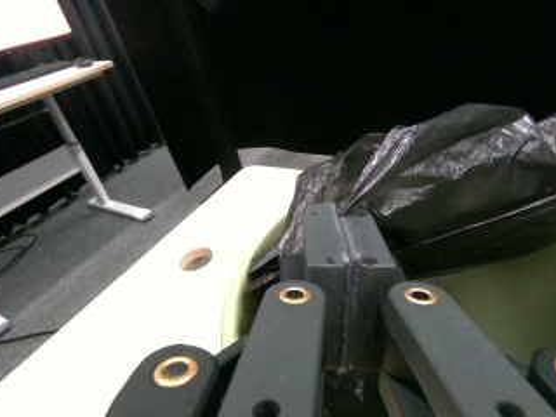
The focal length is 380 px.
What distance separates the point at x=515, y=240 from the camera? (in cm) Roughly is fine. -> 12 cm
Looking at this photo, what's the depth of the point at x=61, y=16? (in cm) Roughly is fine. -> 177 cm
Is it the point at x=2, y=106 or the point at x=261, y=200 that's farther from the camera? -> the point at x=2, y=106
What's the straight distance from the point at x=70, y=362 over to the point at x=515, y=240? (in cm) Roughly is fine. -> 46 cm
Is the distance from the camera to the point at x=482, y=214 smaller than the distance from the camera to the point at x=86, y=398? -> yes
